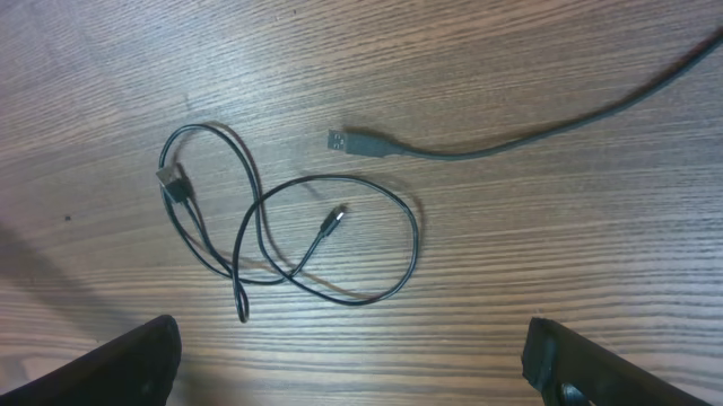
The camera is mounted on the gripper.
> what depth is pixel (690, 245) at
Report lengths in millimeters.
Looks like 212 millimeters.
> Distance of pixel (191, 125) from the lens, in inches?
Its depth is about 10.3 inches.
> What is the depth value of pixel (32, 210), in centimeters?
34.6 centimeters from the camera.
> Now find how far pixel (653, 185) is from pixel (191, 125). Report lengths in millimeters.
Just about 297 millimeters.
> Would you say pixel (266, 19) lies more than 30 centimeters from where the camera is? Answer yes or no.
No.
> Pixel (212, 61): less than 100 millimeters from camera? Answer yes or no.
No.
